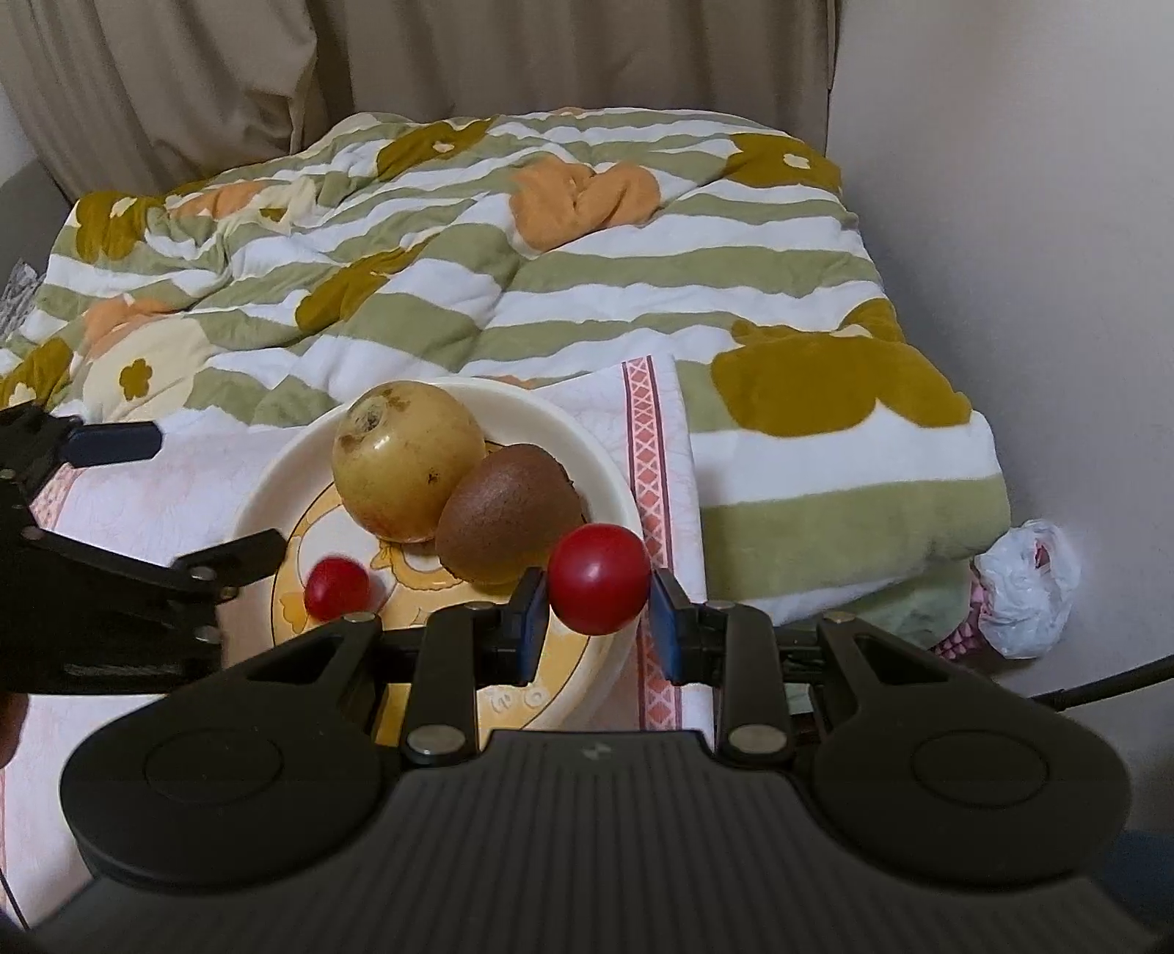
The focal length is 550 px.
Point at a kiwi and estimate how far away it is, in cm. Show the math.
Location: (503, 521)
Edges: (455, 576), (557, 461)
Size in the image = sqrt((557 - 455)^2 + (576 - 461)^2) = 154 px
Physical size: about 6.4 cm
Distance from the camera = focal length * physical size / size in the image = 550 * 6.4 / 154 = 22.9 cm
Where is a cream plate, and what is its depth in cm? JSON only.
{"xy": [295, 498], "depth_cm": 25.8}
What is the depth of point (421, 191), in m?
0.813
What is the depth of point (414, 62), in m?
0.986
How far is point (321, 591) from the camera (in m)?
0.213
